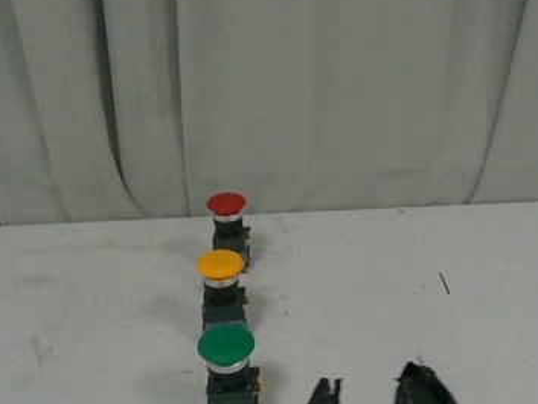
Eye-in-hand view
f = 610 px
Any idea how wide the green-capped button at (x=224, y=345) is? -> Looks like 3.7 cm.
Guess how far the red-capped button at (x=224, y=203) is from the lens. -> Estimated at 58.7 cm.
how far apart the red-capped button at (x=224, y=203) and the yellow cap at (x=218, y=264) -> Looks like 11.3 cm.
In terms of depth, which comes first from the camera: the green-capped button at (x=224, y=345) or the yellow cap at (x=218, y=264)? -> The green-capped button is closer to the camera.
